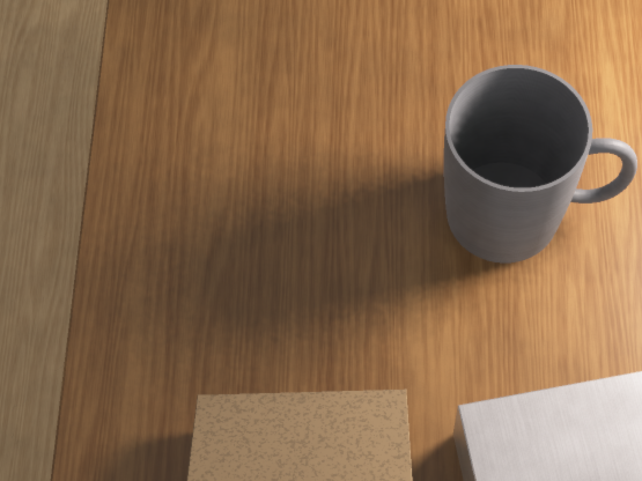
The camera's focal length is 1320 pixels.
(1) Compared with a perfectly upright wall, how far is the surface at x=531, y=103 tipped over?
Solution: 2 deg
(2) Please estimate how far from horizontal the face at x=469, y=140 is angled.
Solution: 86 deg
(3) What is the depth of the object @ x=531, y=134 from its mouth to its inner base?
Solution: 116 millimetres
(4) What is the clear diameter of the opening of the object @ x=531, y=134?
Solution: 88 millimetres
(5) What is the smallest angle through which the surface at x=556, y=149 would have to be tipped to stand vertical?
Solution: 4 deg
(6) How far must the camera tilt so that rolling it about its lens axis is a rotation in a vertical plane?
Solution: 64 deg
